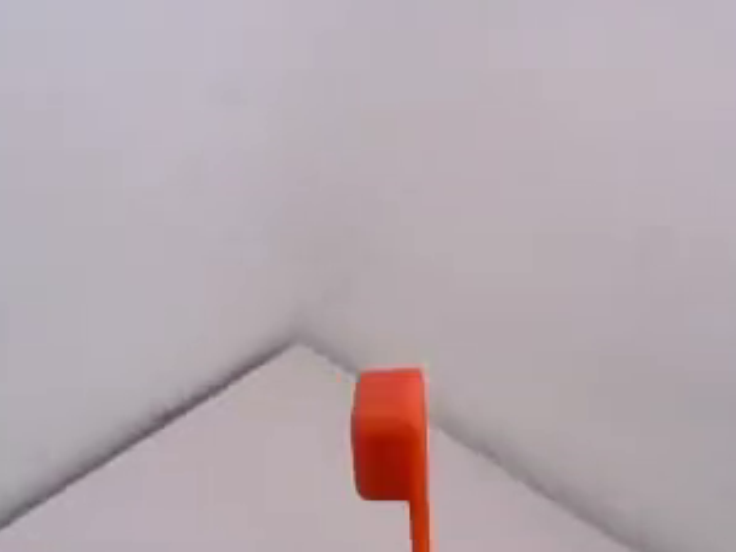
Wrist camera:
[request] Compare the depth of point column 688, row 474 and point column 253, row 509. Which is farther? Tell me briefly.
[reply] I think point column 688, row 474.
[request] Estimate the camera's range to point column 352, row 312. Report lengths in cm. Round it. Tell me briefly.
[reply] The camera is 108 cm from point column 352, row 312.
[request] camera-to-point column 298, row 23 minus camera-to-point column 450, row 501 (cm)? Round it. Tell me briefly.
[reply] Estimated -20 cm.
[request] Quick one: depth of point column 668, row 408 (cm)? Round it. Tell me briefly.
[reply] 96 cm from the camera.
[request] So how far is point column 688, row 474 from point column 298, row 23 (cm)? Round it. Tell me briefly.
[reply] Just about 59 cm.
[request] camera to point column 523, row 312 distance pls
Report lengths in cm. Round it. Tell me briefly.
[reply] Roughly 100 cm.
